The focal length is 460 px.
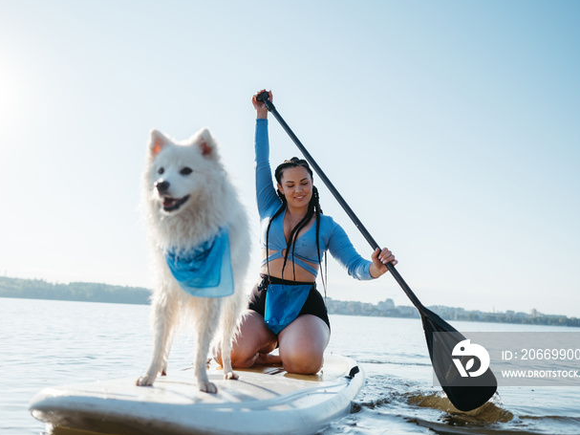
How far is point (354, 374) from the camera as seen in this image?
505cm

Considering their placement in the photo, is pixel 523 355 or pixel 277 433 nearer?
pixel 277 433

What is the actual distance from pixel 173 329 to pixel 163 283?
1.13 feet

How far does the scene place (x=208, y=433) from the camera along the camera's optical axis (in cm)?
254

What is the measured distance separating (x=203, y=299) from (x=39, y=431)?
1518 millimetres

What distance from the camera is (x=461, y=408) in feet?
14.7

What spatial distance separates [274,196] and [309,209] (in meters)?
0.44

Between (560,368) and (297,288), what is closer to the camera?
(297,288)

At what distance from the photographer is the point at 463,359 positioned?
15.2 feet

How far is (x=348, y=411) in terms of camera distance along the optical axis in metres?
4.31

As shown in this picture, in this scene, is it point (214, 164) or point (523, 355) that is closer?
point (214, 164)

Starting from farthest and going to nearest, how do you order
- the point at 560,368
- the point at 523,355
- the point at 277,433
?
the point at 523,355, the point at 560,368, the point at 277,433

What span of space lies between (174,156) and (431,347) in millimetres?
3506

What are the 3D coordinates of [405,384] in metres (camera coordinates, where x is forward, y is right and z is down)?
(6.57, 1.64, 2.37)

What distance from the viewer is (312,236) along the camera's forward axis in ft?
15.4

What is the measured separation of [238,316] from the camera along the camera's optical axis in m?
3.66

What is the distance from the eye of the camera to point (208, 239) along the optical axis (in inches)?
116

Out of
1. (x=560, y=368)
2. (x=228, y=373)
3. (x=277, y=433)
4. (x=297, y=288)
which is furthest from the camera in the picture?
(x=560, y=368)

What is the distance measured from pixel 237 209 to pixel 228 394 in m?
1.21

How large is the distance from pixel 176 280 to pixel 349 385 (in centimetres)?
232

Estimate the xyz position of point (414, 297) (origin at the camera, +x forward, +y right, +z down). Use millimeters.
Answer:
(5053, 1351, 875)

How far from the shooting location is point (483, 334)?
78.0ft

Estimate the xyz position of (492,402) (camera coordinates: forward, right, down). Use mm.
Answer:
(5238, 2280, 2078)
